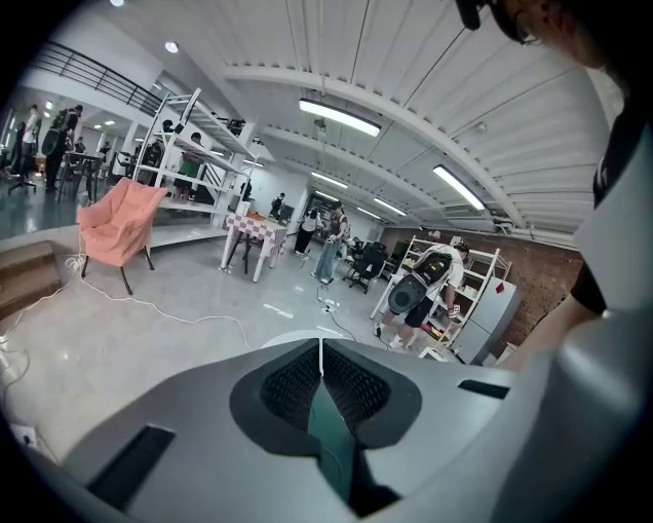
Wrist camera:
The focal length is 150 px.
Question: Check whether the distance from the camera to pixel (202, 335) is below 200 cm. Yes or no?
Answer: yes

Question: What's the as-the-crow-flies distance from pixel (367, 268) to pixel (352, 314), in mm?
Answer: 1348 mm

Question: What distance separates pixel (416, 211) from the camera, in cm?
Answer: 430.9 cm

